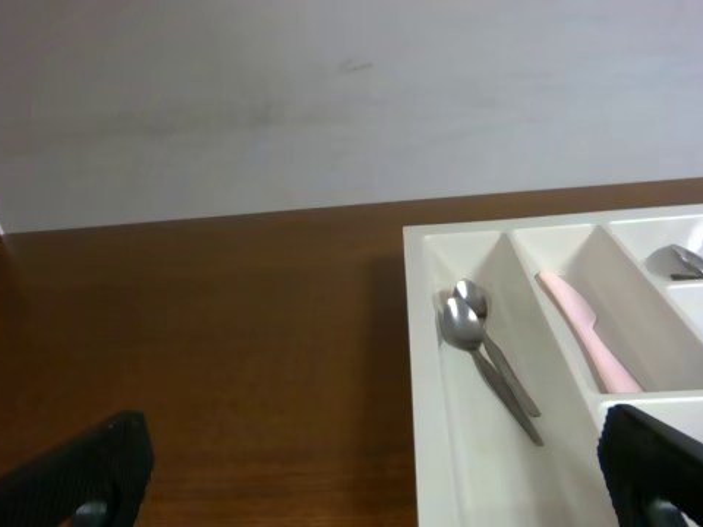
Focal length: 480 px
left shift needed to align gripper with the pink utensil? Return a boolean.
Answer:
False
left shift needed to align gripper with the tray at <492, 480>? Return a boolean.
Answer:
False
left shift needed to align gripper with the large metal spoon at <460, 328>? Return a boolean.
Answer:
False
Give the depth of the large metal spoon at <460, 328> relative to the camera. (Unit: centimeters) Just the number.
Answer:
36.3
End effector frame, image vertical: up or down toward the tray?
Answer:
down
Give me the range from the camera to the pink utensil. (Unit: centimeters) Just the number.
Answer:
38.2
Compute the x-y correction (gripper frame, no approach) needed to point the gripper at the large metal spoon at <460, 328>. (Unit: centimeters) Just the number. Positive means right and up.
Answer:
[6.2, -13.2]
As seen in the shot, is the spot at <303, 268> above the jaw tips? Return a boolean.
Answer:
True
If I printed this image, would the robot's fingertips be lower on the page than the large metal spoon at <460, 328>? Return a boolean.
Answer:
True
